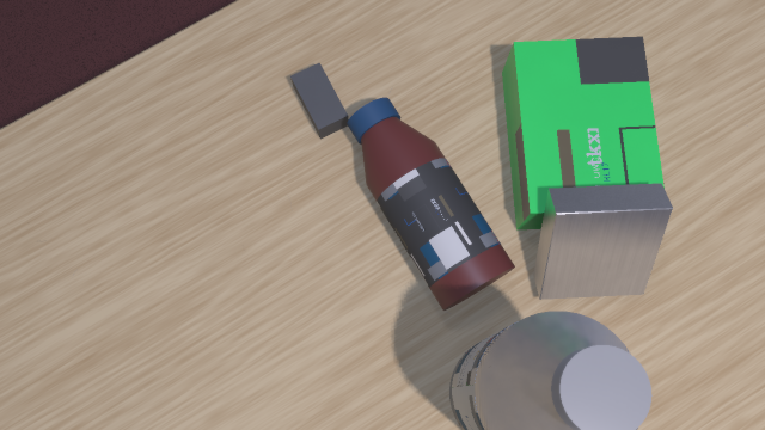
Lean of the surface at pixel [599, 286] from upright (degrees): 32 degrees
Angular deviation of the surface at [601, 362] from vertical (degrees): 90 degrees
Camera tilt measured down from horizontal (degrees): 76 degrees
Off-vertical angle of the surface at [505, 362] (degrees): 27 degrees
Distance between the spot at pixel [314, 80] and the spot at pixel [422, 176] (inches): 4.0 inches
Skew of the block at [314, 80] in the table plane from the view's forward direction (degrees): 28 degrees
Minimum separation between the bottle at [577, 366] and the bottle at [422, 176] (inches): 1.0 inches
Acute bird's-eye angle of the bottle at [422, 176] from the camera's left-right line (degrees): 59 degrees
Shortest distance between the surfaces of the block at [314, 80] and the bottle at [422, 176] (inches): 0.3 inches
